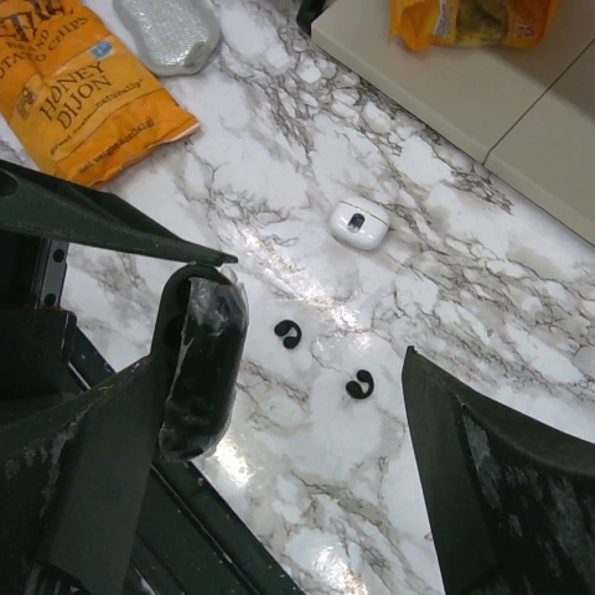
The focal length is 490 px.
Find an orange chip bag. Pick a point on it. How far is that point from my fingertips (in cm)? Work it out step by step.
Where the fingertips would meet: at (282, 364), depth ~ 14.9 cm
Orange chip bag: at (82, 104), depth ~ 49.9 cm
Forward = object depth - fingertip depth = 49.9 - 14.9 = 35.0 cm
Right of the fingertips ~ -22.1 cm
Down from the fingertips ~ -22.2 cm
Straight-line distance = sqrt(forward**2 + right**2 + down**2) = sqrt(35.0**2 + (-22.1)**2 + (-22.2)**2) = 47.0 cm
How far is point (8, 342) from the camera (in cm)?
19.3
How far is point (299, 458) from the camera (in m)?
0.433
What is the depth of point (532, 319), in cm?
43.8
